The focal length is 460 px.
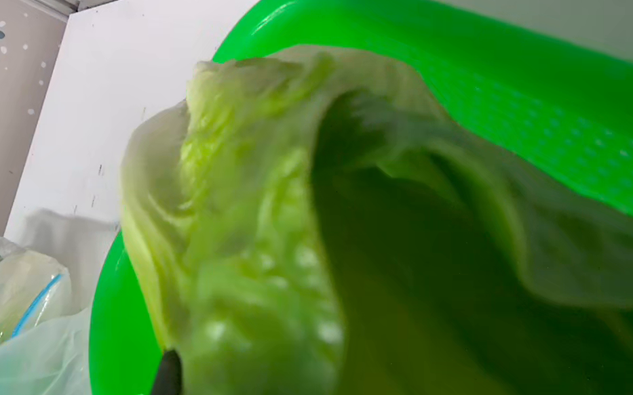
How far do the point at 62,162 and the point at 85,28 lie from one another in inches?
7.73

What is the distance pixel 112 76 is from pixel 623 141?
1.650ft

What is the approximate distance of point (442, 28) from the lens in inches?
7.38

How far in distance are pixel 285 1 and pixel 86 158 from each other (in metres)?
0.387

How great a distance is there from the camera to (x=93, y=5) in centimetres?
62.1

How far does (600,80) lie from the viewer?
0.161 meters

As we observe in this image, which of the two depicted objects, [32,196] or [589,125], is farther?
[32,196]

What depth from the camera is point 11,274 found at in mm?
425

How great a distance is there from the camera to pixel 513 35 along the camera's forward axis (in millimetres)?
173

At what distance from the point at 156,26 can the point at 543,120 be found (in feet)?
1.377

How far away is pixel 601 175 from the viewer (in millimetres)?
204

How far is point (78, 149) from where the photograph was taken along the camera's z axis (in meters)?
0.535

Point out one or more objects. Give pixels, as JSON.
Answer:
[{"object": "cabbage", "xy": [280, 238]}]

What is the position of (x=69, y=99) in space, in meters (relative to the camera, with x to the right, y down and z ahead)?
(-0.346, -0.125, 0.576)

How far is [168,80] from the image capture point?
0.450m

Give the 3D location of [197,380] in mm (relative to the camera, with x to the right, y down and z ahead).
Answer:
(-21, 29, 81)
